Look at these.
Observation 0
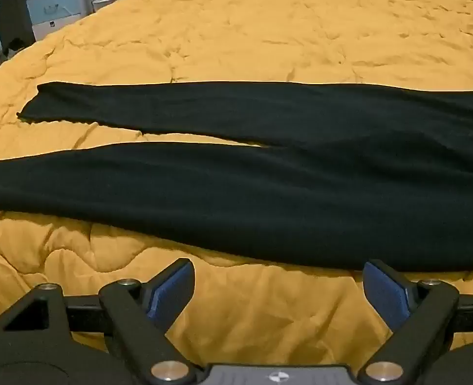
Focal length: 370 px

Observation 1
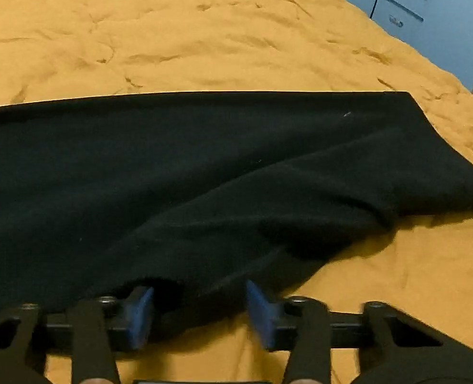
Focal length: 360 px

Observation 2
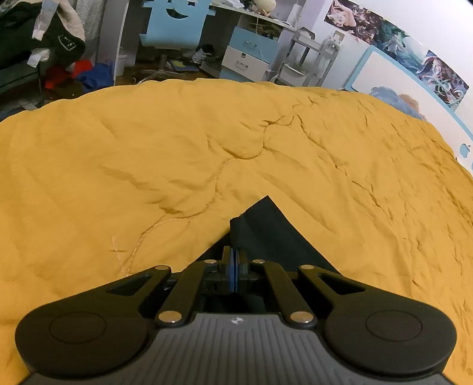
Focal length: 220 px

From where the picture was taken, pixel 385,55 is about 113 centimetres away.
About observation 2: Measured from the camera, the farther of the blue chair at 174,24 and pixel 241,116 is the blue chair at 174,24.
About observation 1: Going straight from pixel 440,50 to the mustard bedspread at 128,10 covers 140 centimetres.
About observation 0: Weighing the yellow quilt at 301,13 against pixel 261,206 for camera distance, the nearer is pixel 261,206.
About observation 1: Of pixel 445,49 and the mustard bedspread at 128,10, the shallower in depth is the mustard bedspread at 128,10.
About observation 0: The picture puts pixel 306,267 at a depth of 32 centimetres.
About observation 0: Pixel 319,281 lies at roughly 32 centimetres from the camera.
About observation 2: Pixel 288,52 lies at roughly 124 centimetres from the camera.
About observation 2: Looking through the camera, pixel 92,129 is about 20 centimetres away.
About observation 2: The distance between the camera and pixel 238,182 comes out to 25 centimetres.
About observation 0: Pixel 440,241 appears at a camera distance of 31 centimetres.
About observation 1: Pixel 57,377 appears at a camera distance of 14 centimetres.
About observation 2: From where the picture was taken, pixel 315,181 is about 30 centimetres away.
